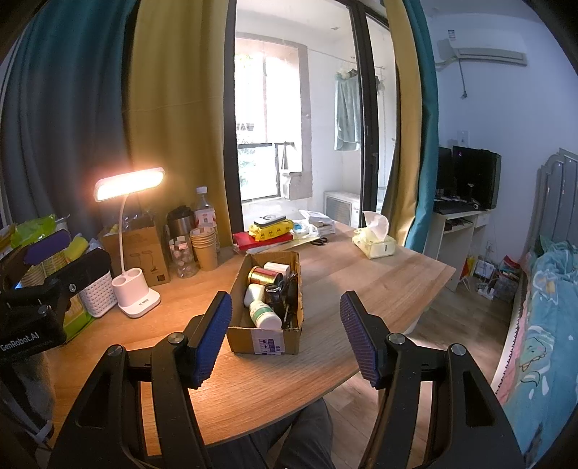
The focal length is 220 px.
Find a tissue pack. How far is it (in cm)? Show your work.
Position in the image: (376, 242)
Edges: (367, 257), (386, 217)
Size in pixels = √((386 − 367)² + (257 − 217)²) = 44 px
True size ≈ 12.5 cm
Distance from the camera = focal length × true size / size in pixels = 220 × 12.5 / 44 = 62.5 cm
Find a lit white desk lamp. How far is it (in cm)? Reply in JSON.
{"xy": [136, 296], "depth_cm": 43.6}
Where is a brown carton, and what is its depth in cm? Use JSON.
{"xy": [139, 249], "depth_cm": 48.4}
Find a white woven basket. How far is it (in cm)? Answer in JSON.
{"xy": [98, 296], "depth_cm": 37.5}
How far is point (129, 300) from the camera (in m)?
0.419
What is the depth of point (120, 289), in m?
0.400
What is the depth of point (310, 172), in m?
2.569
